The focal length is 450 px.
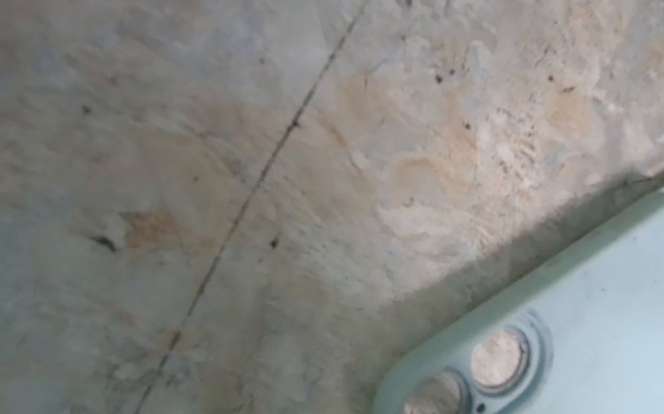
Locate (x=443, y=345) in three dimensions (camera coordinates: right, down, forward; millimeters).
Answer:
(24, 28, 92)

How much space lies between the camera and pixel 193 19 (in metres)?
0.087

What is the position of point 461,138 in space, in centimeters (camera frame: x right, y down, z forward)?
(2.8, -1.3, 9.5)

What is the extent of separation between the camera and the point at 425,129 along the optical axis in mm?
93

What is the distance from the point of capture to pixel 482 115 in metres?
0.095

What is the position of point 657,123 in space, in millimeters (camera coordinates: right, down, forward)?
(82, -20, 102)

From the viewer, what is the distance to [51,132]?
0.277 feet

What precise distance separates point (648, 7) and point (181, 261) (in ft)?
0.384

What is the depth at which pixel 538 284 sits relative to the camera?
0.310ft

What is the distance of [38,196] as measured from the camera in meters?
0.084

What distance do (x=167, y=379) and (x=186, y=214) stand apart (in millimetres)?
28

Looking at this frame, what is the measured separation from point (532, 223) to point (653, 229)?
0.034m

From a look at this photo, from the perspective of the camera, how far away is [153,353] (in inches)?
3.42

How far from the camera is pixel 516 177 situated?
0.097m

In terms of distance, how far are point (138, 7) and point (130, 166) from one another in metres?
0.024

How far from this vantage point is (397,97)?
9.2 centimetres

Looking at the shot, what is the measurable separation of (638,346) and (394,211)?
0.074 meters

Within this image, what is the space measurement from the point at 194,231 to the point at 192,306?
0.042 ft
